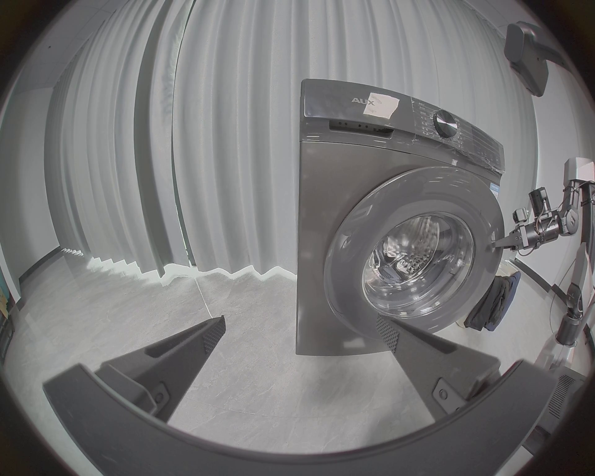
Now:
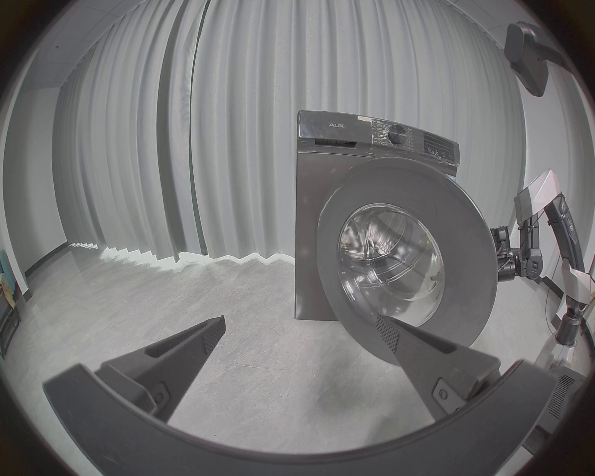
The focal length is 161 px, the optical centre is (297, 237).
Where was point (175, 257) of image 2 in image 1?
[160, 270]
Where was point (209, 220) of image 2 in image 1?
[195, 229]
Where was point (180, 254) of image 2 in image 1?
[166, 266]
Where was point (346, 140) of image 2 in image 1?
[378, 124]
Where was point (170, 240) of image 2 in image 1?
[153, 252]
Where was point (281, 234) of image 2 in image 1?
[279, 246]
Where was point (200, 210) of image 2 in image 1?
[185, 218]
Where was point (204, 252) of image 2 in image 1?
[193, 264]
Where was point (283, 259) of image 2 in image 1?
[281, 274]
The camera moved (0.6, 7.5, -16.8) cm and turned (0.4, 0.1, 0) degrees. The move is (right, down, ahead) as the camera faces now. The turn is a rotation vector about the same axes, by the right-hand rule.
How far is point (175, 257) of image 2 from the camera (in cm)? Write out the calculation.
In image 1: (160, 270)
Lens distortion: too large to triangulate
Depth ≈ 100.4 cm
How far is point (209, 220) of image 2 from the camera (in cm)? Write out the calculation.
In image 1: (195, 229)
Lens distortion: too large to triangulate
Depth ≈ 103.0 cm
